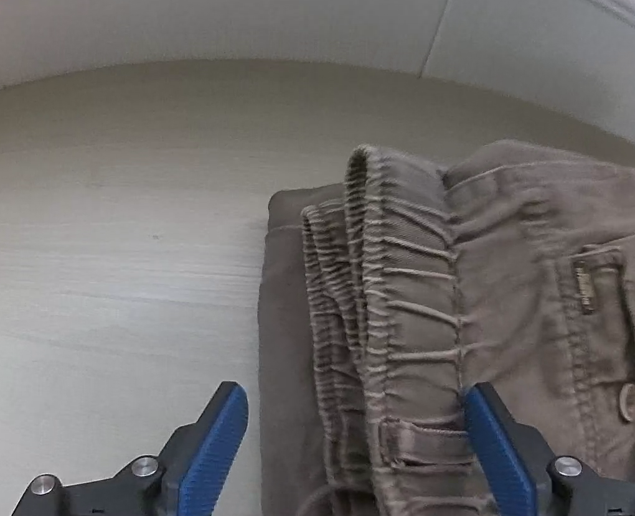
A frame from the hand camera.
In the comparison between the surface at <582, 184> and the surface at <520, 61>, the closer to the camera is the surface at <582, 184>.
Checking the surface at <64, 242> against the surface at <544, 487>, the farther from the camera turns out to be the surface at <64, 242>.
In this image, the depth of the surface at <568, 59> is roughly 230 mm.
The surface at <554, 281> lies at roughly 120 mm from the camera.
A straight line from the surface at <582, 184> to the surface at <554, 281> would be 58 mm long.
